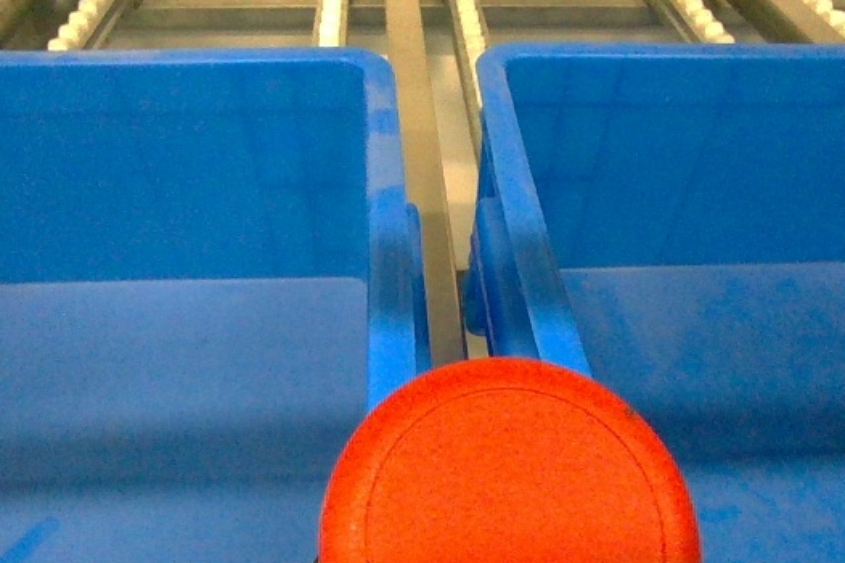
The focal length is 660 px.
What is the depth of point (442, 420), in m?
0.065
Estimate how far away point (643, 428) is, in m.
0.067
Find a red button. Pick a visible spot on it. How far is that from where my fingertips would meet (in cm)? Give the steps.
Where the fingertips would meet: at (483, 499), depth ≈ 10.0 cm
Red button: at (510, 539), depth ≈ 6.2 cm
Forward = object depth - fingertip depth = 6.2 - 10.0 = -3.8 cm
Right of the fingertips ≈ -0.1 cm
Down from the fingertips ≈ -0.5 cm
Distance = sqrt(forward^2 + right^2 + down^2) = sqrt((-3.8)^2 + (-0.1)^2 + (-0.5)^2) = 3.8 cm
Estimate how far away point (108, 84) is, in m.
0.331
